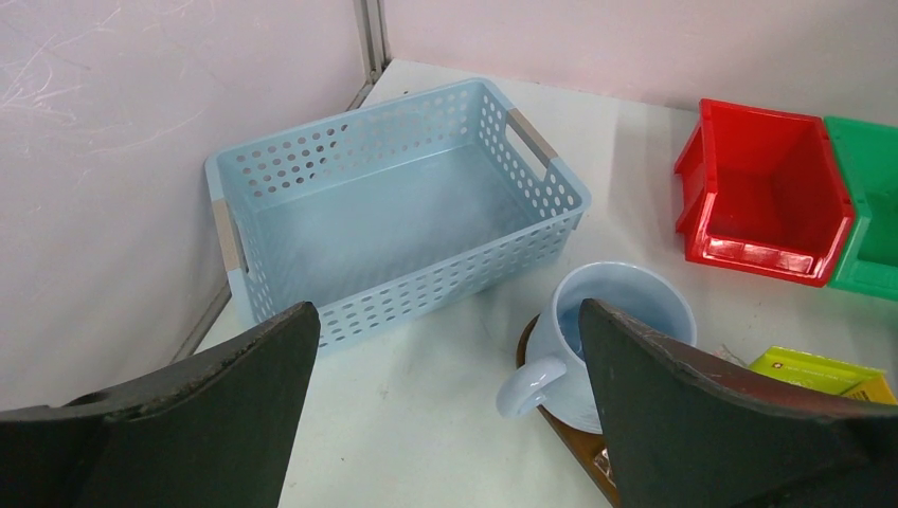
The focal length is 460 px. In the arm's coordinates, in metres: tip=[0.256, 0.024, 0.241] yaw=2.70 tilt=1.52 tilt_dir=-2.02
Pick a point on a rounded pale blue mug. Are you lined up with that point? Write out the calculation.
Rounded pale blue mug: pixel (561, 373)
Spot straight below the gripper: (453, 471)
Error right in the image ≈ 0.068 m
Error up in the image ≈ 0.036 m
Image right, in the arm's axes = (cos(yaw), sin(yaw)) = (cos(2.70), sin(2.70)) = (-0.904, 0.427)
Image up, in the arm's axes = (-sin(yaw), cos(yaw)) = (-0.427, -0.904)
Move = error right * image right + error up * image up = 0.068 * (-0.904, 0.427) + 0.036 * (-0.427, -0.904) = (-0.077, -0.004) m
Goal = tip + move = (0.256, 0.024) + (-0.077, -0.004) = (0.179, 0.020) m
Distance to move = sqrt((-0.077)^2 + (-0.004)^2) = 0.077 m
Lined up (within 0.02 m)? 0.077 >= 0.02, so no
